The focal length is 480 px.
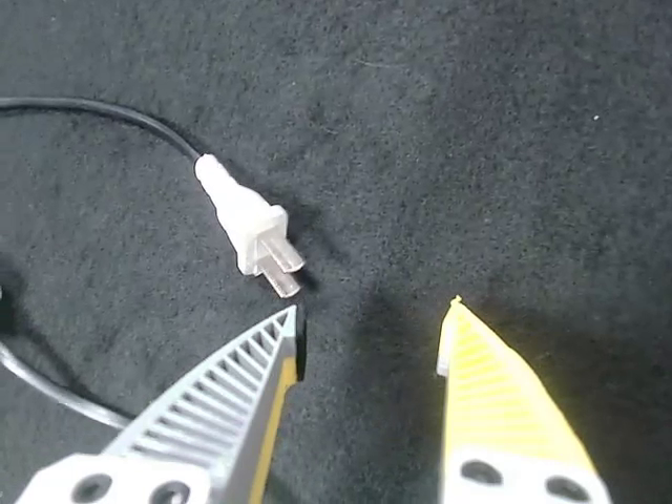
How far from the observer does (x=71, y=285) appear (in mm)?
173

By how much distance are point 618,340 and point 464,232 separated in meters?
0.047

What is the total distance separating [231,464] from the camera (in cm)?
7.7

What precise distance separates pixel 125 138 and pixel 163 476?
5.32 inches

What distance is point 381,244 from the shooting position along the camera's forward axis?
142 millimetres

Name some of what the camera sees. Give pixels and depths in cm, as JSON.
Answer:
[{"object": "plug", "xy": [247, 231], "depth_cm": 13.5}]

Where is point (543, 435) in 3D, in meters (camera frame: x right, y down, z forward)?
(0.037, 0.032, 0.081)

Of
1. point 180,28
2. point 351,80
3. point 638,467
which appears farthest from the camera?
point 180,28

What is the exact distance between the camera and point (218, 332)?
15.4 cm

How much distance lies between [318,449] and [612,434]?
3.04 inches

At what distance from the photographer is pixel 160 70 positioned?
17.3 cm

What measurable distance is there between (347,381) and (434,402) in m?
0.025

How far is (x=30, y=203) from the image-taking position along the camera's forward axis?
0.184 metres

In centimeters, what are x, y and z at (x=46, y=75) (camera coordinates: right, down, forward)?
(-11.0, -6.8, 18.9)

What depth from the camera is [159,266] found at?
0.536 feet

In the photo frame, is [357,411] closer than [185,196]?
Yes

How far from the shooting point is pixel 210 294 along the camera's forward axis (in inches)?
6.16

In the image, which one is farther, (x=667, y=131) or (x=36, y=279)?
(x=36, y=279)
